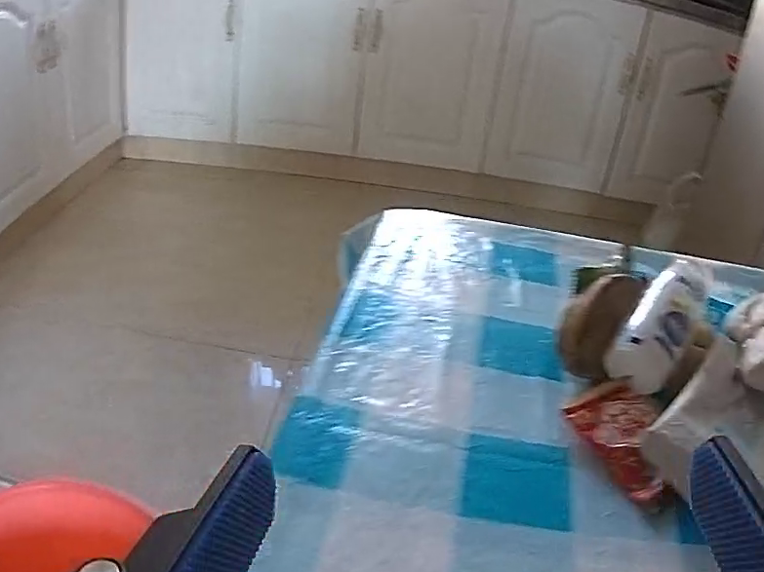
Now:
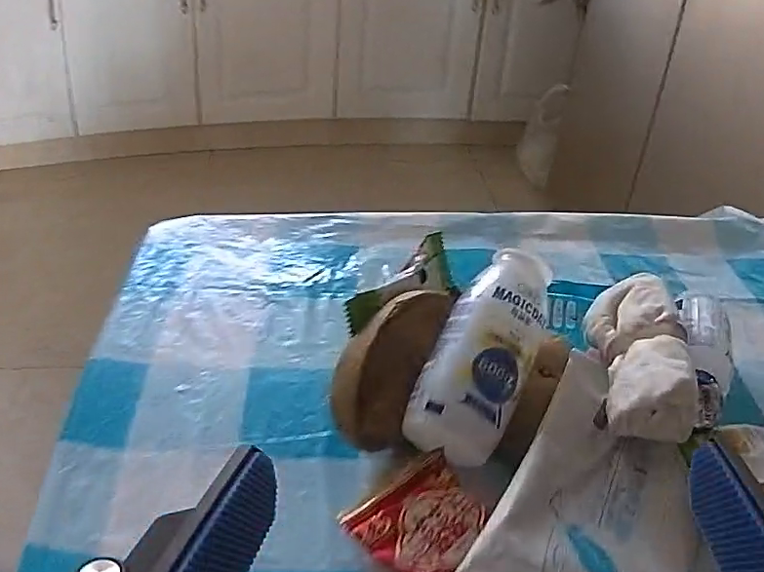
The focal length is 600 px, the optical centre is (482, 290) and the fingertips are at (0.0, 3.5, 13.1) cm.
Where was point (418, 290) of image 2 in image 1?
[623, 273]
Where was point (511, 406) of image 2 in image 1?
[681, 353]
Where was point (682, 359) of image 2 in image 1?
out of view
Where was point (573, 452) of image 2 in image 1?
[719, 388]
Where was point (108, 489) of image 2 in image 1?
[374, 371]
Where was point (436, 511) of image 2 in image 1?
[625, 411]
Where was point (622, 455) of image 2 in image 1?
[748, 403]
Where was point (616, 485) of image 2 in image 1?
[744, 418]
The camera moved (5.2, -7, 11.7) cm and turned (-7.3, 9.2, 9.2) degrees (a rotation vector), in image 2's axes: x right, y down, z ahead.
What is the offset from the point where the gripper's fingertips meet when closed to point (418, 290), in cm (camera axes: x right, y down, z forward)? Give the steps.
In image 1: (623, 273)
Lens distortion: small
Corrected for the turn = (623, 273) rotated by (7.3, -9.2, -9.2) degrees = (515, 183)
Parallax in y = 183 - 290 = -107 px
Pixels from centre = 183 - 290 = -107 px
Depth = (focal length * move down - pixels from centre * move ahead) / parallax = (600 * (-7) - (-107) * 11.7) / (-107) = (-4200 - (-1251.9)) / (-107) = -2948.1 / (-107) = 27.6 cm
Right of the camera = (x - centre x) * depth / focal length = (418 - 482) * 27.6 / 600 = -2.9 cm
Down from the camera = (y - centre y) * depth / focal length = (290 - 290) * 27.6 / 600 = 0.0 cm
Offset = (right, down, depth) - fingertips = (-2.9, 0.0, 27.6) - (0.0, 3.5, 13.1) = (-2.9, -3.5, 14.5) cm
Between the fingers? no
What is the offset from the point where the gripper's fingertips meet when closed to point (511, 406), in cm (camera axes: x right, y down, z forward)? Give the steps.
In image 1: (681, 353)
Lens distortion: small
Corrected for the turn = (681, 353) rotated by (7.3, -9.2, -9.2) degrees = (580, 252)
Parallax in y = 252 - 406 = -154 px
Pixels from centre = 252 - 290 = -38 px
Depth = (focal length * move down - pixels from centre * move ahead) / parallax = (600 * (-7) - (-38) * 11.7) / (-154) = (-4200 - (-444.6)) / (-154) = -3755.4 / (-154) = 24.4 cm
Right of the camera = (x - centre x) * depth / focal length = (511 - 482) * 24.4 / 600 = 1.2 cm
Down from the camera = (y - centre y) * depth / focal length = (406 - 290) * 24.4 / 600 = 4.7 cm
Offset = (right, down, depth) - fingertips = (1.2, 4.7, 24.4) - (0.0, 3.5, 13.1) = (1.2, 1.2, 11.3) cm
Between the fingers? no
